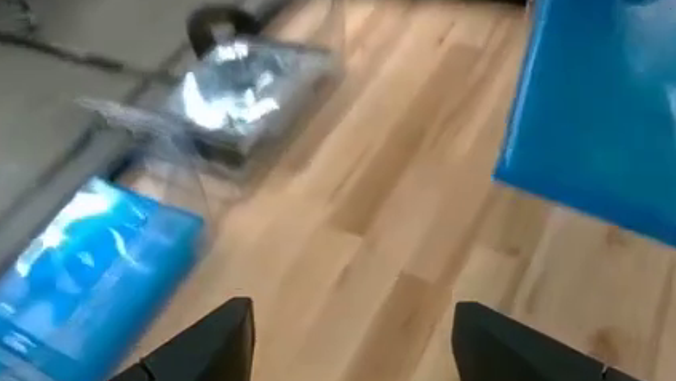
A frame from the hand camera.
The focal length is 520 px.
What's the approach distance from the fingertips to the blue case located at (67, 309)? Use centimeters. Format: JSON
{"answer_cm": 27.4}
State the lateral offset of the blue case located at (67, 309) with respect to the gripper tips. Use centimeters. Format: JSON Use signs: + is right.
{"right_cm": -21.1}
